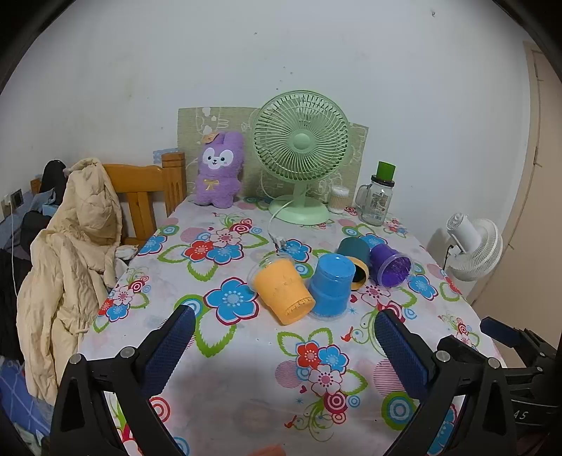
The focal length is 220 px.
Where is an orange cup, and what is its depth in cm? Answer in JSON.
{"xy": [282, 292], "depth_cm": 27.3}
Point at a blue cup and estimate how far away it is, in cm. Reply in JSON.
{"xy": [332, 285], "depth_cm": 27.5}
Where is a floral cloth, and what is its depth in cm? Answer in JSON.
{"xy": [246, 368], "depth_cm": 22.4}
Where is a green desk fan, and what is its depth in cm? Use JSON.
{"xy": [300, 154], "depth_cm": 42.6}
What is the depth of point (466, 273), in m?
0.610
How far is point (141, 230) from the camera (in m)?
0.690
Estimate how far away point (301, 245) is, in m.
0.471
